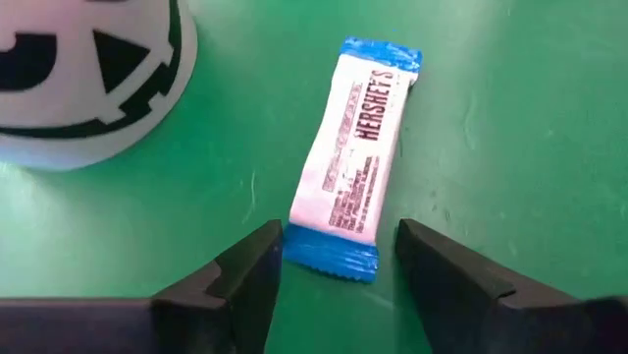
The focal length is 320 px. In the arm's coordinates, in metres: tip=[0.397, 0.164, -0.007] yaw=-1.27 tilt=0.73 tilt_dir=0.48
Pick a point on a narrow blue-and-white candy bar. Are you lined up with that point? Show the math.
Narrow blue-and-white candy bar: at (353, 157)
Going straight down, the gripper lands at: (345, 235)
Gap right in the image ≈ 0.004 m
Gap up in the image ≈ 0.024 m
Image right, in the arm's axes = (cos(yaw), sin(yaw)) = (cos(-1.27), sin(-1.27)) = (0.296, -0.955)
Image up, in the arm's axes = (-sin(yaw), cos(yaw)) = (0.955, 0.296)
Move = gap right × image right + gap up × image up = 0.004 × (0.296, -0.955) + 0.024 × (0.955, 0.296) = (0.024, 0.003) m
Goal = tip + move = (0.397, 0.164) + (0.024, 0.003) = (0.421, 0.167) m
Distance to move = √(0.024² + 0.003²) = 0.024 m
Lined up (within 0.02 m)? 0.024 ≥ 0.02, so no
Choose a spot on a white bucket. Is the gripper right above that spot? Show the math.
White bucket: at (88, 88)
Going straight down, the gripper lands at: (345, 235)
Gap right in the image ≈ -0.080 m
Gap up in the image ≈ 0.044 m
Image right, in the arm's axes = (cos(yaw), sin(yaw)) = (cos(-1.27), sin(-1.27)) = (0.296, -0.955)
Image up, in the arm's axes = (-sin(yaw), cos(yaw)) = (0.955, 0.296)
Move = gap right × image right + gap up × image up = -0.080 × (0.296, -0.955) + 0.044 × (0.955, 0.296) = (0.018, 0.089) m
Goal = tip + move = (0.397, 0.164) + (0.018, 0.089) = (0.415, 0.253) m
Distance to move = √(0.018² + 0.089²) = 0.091 m
Lined up (within 0.02 m)? 0.091 ≥ 0.02, so no
